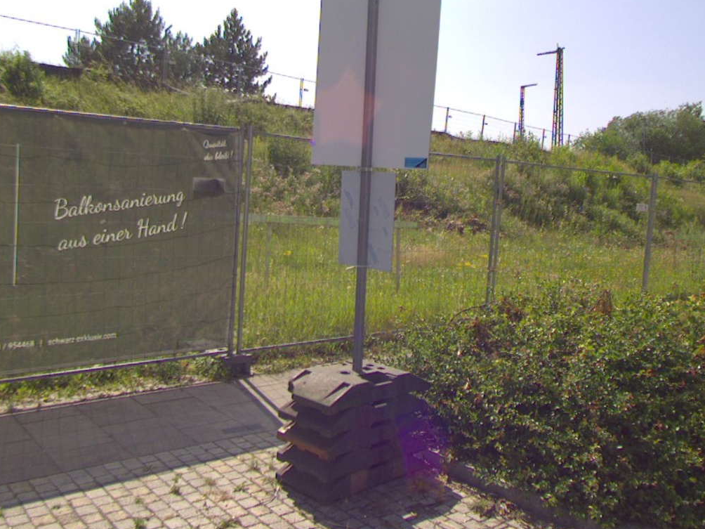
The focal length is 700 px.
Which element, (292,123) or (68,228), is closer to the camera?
(68,228)

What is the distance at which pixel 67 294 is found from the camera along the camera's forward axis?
15.7 feet

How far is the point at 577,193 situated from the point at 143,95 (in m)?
17.7

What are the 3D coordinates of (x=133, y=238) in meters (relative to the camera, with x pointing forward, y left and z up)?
(5.06, 1.61, 0.18)

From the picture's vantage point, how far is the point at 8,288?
4.53 metres

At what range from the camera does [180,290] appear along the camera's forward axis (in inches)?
213

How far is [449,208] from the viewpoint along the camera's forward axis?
878 inches

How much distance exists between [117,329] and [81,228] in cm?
77

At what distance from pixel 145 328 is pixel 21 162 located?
151cm

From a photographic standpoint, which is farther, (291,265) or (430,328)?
(291,265)

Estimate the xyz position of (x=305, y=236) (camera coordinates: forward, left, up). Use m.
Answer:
(15.11, 1.03, 0.59)

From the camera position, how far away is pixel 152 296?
522 centimetres

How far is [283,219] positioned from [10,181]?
1112cm

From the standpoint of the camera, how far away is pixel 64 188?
469cm

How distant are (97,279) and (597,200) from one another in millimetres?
26814

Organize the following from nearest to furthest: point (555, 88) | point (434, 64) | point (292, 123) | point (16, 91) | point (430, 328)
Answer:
point (434, 64) → point (430, 328) → point (16, 91) → point (292, 123) → point (555, 88)

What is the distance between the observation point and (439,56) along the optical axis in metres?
3.38

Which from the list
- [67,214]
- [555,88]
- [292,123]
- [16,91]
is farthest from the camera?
[555,88]

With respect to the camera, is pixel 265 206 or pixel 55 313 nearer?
pixel 55 313

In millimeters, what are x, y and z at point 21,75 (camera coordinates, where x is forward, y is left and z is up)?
(21040, 10280, 5634)

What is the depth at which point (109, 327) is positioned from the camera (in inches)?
199

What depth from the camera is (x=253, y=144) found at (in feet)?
18.4

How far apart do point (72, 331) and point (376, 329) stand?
319 cm
